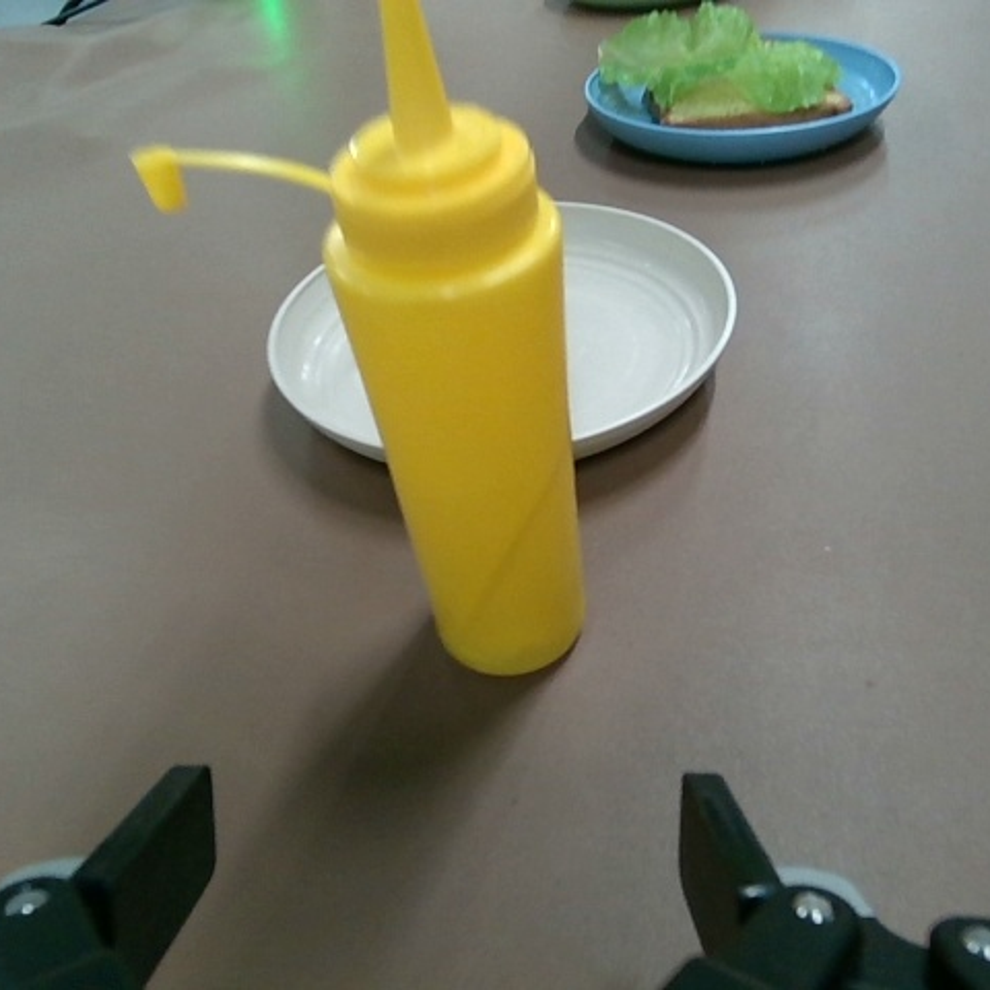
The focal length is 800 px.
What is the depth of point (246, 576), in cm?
27.6
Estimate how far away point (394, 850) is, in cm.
20.2
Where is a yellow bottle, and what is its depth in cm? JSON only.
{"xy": [444, 238], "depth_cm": 13.3}
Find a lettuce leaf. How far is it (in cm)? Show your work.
Location: (669, 52)
Opposite edges: (599, 51), (834, 60)
Size in the image = sqrt((834 - 599)^2 + (60 - 51)^2) = 235 px
Real size: about 15.9 cm
Distance = focal length * real size / size in the image = 800 * 15.9 / 235 = 54.1 cm
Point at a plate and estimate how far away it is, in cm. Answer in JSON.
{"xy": [650, 298], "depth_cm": 36.3}
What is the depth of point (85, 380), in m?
0.38
